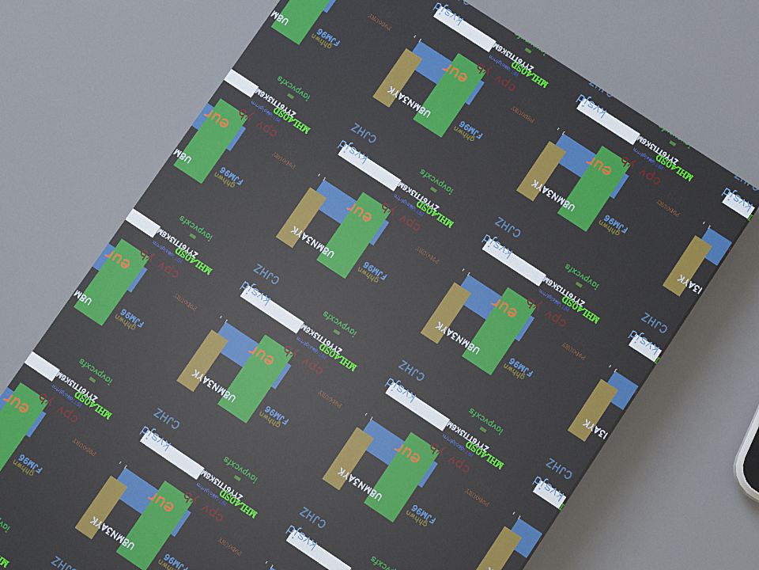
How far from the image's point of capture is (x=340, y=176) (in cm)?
64.4

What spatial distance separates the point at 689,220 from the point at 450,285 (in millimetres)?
80

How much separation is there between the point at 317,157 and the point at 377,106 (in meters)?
0.026

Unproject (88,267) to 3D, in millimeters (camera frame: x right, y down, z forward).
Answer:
(-96, -6, 657)

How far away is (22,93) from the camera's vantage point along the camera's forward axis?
2.190 feet

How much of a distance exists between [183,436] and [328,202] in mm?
88

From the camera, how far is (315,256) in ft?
2.097

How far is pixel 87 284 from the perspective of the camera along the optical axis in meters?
0.638

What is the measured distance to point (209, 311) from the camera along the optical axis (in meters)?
0.636

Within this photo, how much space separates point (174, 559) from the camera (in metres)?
0.623

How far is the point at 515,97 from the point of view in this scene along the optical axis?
2.126 ft

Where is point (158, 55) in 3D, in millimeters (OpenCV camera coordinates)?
(-74, -77, 670)

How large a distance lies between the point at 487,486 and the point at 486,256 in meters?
0.073

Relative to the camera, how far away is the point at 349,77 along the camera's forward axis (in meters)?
0.649

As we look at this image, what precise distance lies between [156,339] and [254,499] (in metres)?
0.059

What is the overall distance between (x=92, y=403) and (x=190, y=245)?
5.9 centimetres

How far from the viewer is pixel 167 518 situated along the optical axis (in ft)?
2.051

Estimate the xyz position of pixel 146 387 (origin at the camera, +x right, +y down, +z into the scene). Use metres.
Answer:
(-0.074, 0.032, 0.632)
